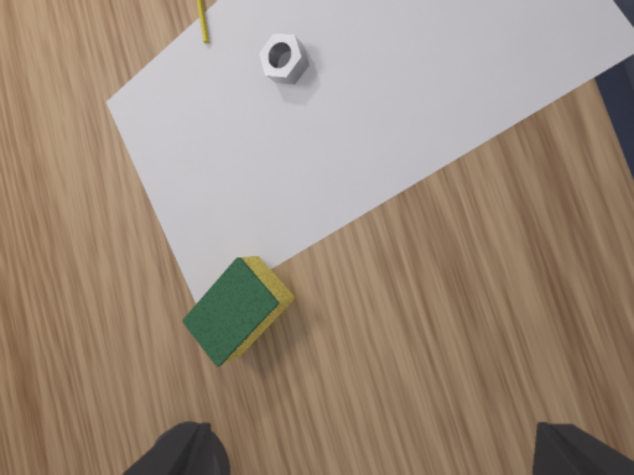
Of the pair point (533, 343) and the nut @ (276, 52), the one farther out is the nut @ (276, 52).
Between the sponge @ (237, 309) and point (567, 160), the one more in the foreground is point (567, 160).
The distance between the lens and point (425, 188) is 0.356 m.
The camera sees point (523, 198) at a depth of 0.328 m.
The distance between the lens and point (338, 470) is 0.385 m.
The distance of the sponge @ (237, 309) from the nut @ (276, 52) is about 0.247 m.
